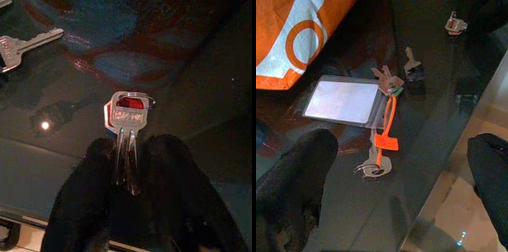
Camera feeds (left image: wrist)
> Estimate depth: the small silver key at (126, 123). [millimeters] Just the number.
108
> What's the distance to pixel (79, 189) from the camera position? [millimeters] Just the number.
64
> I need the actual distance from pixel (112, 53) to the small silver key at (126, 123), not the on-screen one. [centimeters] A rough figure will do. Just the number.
4
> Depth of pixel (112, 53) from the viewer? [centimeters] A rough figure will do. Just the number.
12
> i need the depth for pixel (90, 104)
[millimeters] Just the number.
112
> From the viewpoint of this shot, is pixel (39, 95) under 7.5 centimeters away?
Nope.
